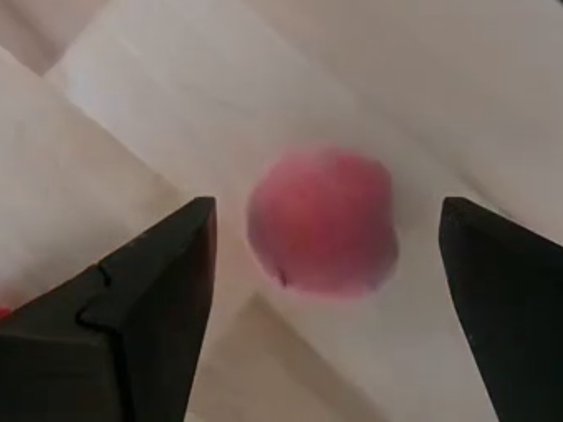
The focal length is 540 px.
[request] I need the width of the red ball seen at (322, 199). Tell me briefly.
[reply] Edge to edge, the red ball seen at (322, 199) spans 3.3 cm.
